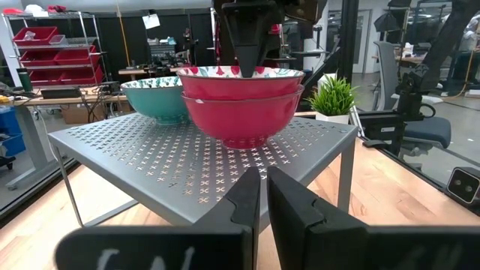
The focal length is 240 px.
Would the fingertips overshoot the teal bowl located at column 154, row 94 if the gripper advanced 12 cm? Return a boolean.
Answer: False
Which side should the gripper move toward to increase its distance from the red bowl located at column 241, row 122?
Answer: Right.
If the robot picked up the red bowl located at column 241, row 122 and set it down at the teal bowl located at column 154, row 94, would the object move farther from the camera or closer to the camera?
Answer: Farther.
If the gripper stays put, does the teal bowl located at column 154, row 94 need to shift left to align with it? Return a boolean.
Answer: False
